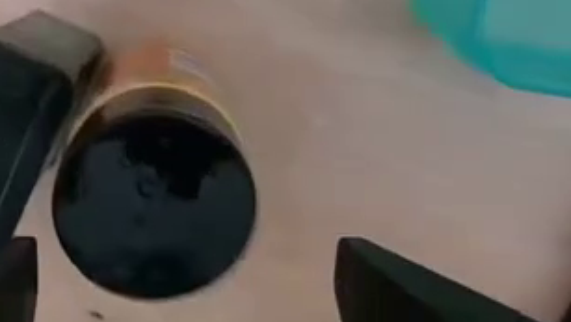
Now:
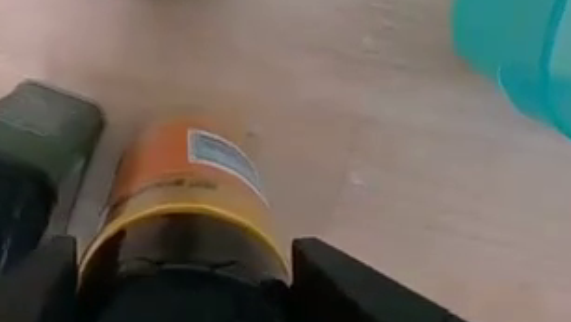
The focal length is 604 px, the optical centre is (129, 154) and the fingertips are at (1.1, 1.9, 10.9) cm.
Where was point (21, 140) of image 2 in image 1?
[43, 47]
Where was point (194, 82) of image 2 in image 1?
[184, 23]
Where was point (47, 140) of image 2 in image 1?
[63, 50]
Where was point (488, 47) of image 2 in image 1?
[438, 4]
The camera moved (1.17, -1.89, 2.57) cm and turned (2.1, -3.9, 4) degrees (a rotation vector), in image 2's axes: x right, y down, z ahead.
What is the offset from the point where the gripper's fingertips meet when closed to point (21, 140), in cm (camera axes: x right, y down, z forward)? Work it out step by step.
Same point in image 1: (43, 47)
Lens distortion: small
Without the rotation = (43, 47) rotated by (-2.1, 3.9, -4) degrees = (79, 75)
Parallax in y = 75 - 140 = -65 px
Pixels from centre = 75 - 154 = -79 px
Depth = (focal length × move down - pixels from centre × move ahead) / parallax = (604 × (-1.89) - (-79) × 2.57) / (-65) = (-1141.56 - (-203.03)) / (-65) = -938.53 / (-65) = 14.4 cm
Right of the camera = (x - centre x) × depth / focal length = (21 - 129) × 14.4 / 604 = -2.6 cm
Down from the camera = (y - centre y) × depth / focal length = (140 - 154) × 14.4 / 604 = -0.3 cm
Offset = (right, down, depth) - fingertips = (-2.6, -0.3, 14.4) - (1.1, 1.9, 10.9) = (-3.7, -2.2, 3.5) cm
Would closing now pinch that exact spot? no
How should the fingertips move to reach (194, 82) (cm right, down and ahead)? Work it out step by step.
Same point in image 1: (184, 23)
Lens distortion: small
Without the rotation = (184, 23) rotated by (-2.1, 3.9, -4) degrees = (217, 40)
Parallax in y = 40 - 82 = -42 px
Pixels from centre = 40 - 154 = -114 px
Depth = (focal length × move down - pixels from centre × move ahead) / parallax = (604 × (-1.89) - (-114) × 2.57) / (-42) = (-1141.56 - (-292.98)) / (-42) = -848.58 / (-42) = 20.2 cm
Right of the camera = (x - centre x) × depth / focal length = (194 - 129) × 20.2 / 604 = 2.2 cm
Down from the camera = (y - centre y) × depth / focal length = (82 - 154) × 20.2 / 604 = -2.4 cm
Offset = (right, down, depth) - fingertips = (2.2, -2.4, 20.2) - (1.1, 1.9, 10.9) = (1.1, -4.3, 9.3) cm
Would closing now pinch that exact spot? no
